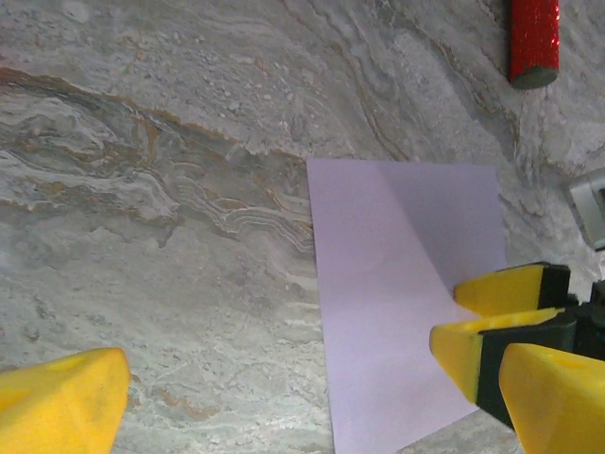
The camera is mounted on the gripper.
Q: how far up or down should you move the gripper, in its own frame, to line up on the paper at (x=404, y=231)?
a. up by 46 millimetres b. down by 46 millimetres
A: b.
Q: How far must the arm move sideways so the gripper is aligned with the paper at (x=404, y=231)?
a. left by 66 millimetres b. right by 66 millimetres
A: b.
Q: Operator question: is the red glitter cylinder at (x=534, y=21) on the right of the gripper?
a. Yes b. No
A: a.
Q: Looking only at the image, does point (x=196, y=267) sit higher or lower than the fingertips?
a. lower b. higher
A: b.
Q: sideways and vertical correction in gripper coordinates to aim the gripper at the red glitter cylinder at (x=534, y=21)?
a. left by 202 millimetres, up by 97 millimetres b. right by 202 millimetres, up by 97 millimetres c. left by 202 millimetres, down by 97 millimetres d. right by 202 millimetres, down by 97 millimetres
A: b.
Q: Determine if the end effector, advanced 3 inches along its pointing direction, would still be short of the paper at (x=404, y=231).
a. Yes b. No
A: a.
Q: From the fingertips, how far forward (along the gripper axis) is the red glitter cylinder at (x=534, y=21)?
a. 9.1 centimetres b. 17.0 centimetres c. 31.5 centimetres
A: c.
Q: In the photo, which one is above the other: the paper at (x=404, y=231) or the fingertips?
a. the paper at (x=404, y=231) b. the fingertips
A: a.
